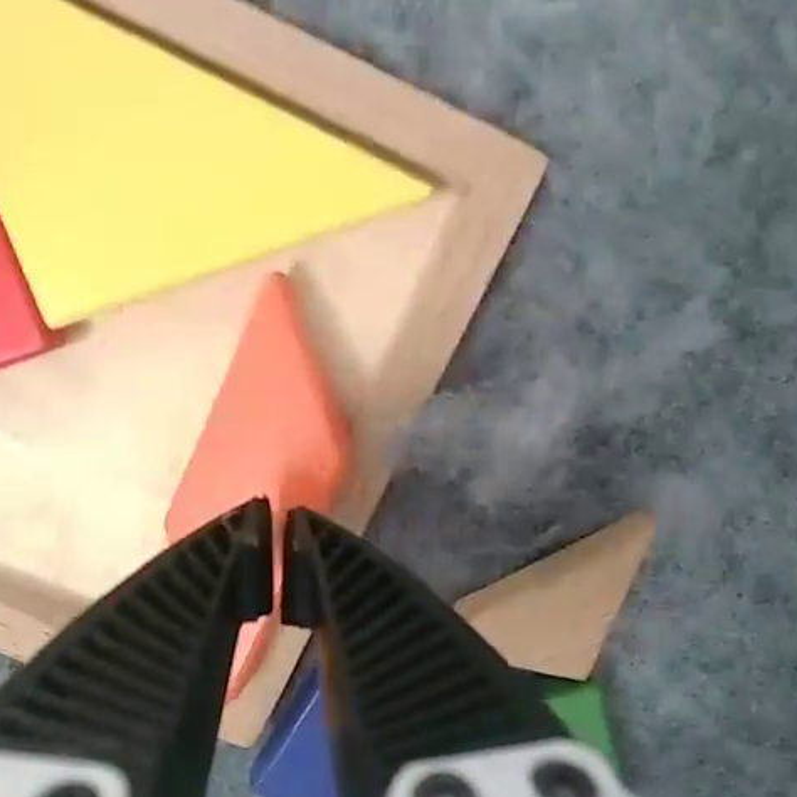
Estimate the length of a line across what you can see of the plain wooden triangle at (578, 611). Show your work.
Real size ~ 2.1 cm
Edge pixels: (550, 555), (599, 653)
Apparent size = sqrt((599 - 550)**2 + (653 - 555)**2) = 110 px
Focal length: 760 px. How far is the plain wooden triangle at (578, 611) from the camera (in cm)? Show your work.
Depth = focal length * real size / apparent size = 760 * 2.1 / 110 = 14.5 cm
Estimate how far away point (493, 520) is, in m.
0.147
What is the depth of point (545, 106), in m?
0.132
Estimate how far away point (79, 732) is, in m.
0.079
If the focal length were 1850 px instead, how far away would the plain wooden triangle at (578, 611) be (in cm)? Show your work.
Depth = focal length * real size / apparent size = 1850 * 2.1 / 110 = 35.3 cm
